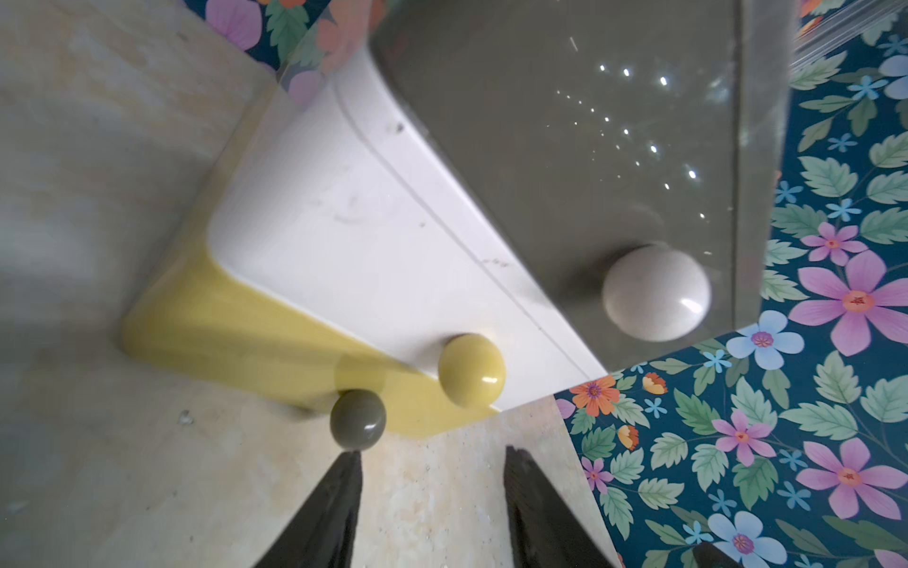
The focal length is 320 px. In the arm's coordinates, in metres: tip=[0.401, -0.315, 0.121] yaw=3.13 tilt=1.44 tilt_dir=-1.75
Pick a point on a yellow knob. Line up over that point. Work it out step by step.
Yellow knob: at (471, 363)
Spot straight below the gripper: (246, 537)
Gap right in the picture ≈ 0.006 m
Gap up in the picture ≈ 0.033 m
Picture right, in the arm's axes = (cos(yaw), sin(yaw)) = (cos(3.13), sin(3.13)) = (-1.000, 0.012)
Picture up, in the arm's axes = (-sin(yaw), cos(yaw)) = (-0.012, -1.000)
Move = gap right × picture right + gap up × picture up = 0.006 × (-1.000, 0.012) + 0.033 × (-0.012, -1.000) = (-0.006, -0.033) m
Goal = tip + move = (0.401, -0.315) + (-0.006, -0.033) = (0.395, -0.348) m
Distance to move = √((-0.006)² + (-0.033)²) = 0.034 m
Lined up before the move (within 0.02 m)? 0.034 ≥ 0.02, so no
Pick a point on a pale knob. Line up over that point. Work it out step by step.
Pale knob: at (657, 294)
Spot straight below the gripper: (246, 537)
Gap right in the picture ≈ 0.011 m
Gap up in the picture ≈ 0.029 m
Picture right, in the arm's axes = (cos(yaw), sin(yaw)) = (cos(3.13), sin(3.13)) = (-1.000, 0.012)
Picture up, in the arm's axes = (-sin(yaw), cos(yaw)) = (-0.012, -1.000)
Move = gap right × picture right + gap up × picture up = 0.011 × (-1.000, 0.012) + 0.029 × (-0.012, -1.000) = (-0.011, -0.029) m
Goal = tip + move = (0.401, -0.315) + (-0.011, -0.029) = (0.390, -0.344) m
Distance to move = √((-0.011)² + (-0.029)²) = 0.031 m
Lined up before the move (within 0.02 m)? 0.031 ≥ 0.02, so no
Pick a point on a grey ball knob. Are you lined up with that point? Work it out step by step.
Grey ball knob: at (357, 412)
Spot straight below the gripper: (246, 537)
Gap right in the picture ≈ 0.011 m
Gap up in the picture ≈ 0.042 m
Picture right, in the arm's axes = (cos(yaw), sin(yaw)) = (cos(3.13), sin(3.13)) = (-1.000, 0.012)
Picture up, in the arm's axes = (-sin(yaw), cos(yaw)) = (-0.012, -1.000)
Move = gap right × picture right + gap up × picture up = 0.011 × (-1.000, 0.012) + 0.042 × (-0.012, -1.000) = (-0.012, -0.042) m
Goal = tip + move = (0.401, -0.315) + (-0.012, -0.042) = (0.389, -0.357) m
Distance to move = √((-0.012)² + (-0.042)²) = 0.044 m
Lined up (within 0.02 m)? 0.044 ≥ 0.02, so no
